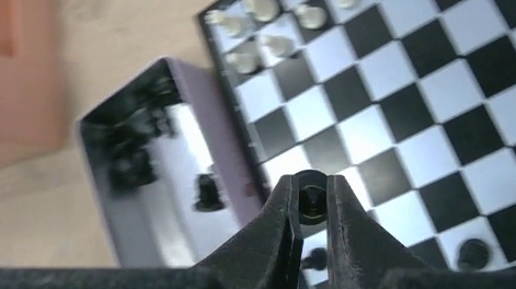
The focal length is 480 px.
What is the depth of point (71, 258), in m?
0.451
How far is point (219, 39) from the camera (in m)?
0.383
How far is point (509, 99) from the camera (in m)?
0.289
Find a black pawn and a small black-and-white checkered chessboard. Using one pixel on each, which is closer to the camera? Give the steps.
Black pawn: pixel (208, 203), depth ~ 37.9 cm
Small black-and-white checkered chessboard: pixel (505, 99), depth ~ 29.0 cm
Comparison: 29.0 < 37.9
Closer: small black-and-white checkered chessboard
